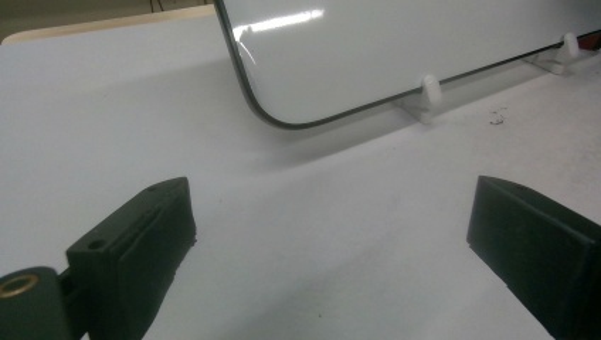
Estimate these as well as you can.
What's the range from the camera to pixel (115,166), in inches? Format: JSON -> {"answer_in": 5.1}
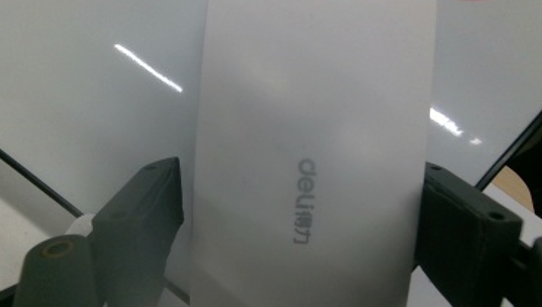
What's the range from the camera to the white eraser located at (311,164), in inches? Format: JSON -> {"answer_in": 3.1}
